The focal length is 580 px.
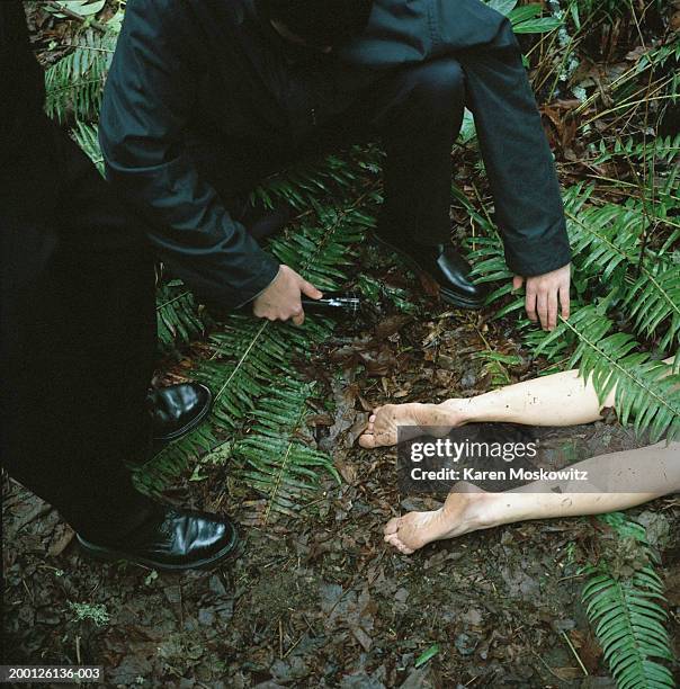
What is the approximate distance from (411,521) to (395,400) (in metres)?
0.62

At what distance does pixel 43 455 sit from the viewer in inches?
73.5

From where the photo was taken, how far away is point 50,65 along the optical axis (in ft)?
11.8

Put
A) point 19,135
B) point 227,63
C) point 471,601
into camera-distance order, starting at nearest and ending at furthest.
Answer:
point 19,135, point 227,63, point 471,601

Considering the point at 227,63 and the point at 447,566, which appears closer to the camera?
the point at 227,63

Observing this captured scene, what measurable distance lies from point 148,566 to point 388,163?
216 centimetres

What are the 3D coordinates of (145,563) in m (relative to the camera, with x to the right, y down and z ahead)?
(-0.88, 0.99, 2.65)

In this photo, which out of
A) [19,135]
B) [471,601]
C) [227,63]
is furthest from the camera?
[471,601]

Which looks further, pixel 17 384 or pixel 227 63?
pixel 227 63

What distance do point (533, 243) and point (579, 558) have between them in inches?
57.7

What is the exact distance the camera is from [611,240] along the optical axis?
288 centimetres

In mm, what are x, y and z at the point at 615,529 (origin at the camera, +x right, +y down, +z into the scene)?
(1262, 849, 2680)

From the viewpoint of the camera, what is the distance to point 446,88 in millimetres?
2279

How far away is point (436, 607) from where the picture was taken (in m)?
2.70

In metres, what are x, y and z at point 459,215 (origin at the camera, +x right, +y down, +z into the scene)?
(0.67, -0.72, 3.26)

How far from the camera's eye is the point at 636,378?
2.59 m

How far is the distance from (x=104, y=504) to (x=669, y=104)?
11.6ft

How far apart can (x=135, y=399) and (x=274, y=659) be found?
134cm

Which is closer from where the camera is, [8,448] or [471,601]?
[8,448]

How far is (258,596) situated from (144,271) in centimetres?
159

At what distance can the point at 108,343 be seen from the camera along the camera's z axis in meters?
2.22

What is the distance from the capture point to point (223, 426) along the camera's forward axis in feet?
9.57

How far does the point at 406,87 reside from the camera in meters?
2.30
